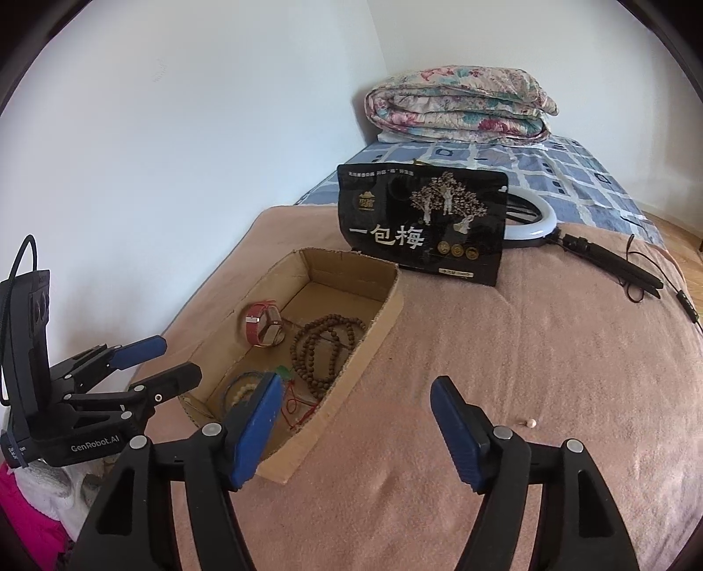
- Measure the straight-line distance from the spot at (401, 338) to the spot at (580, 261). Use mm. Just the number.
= 328
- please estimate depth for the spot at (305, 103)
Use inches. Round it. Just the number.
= 25
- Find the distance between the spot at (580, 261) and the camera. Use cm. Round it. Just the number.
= 32
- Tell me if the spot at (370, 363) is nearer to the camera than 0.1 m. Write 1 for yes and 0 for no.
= 0
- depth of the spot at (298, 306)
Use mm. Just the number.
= 376
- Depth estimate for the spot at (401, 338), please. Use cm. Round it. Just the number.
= 31
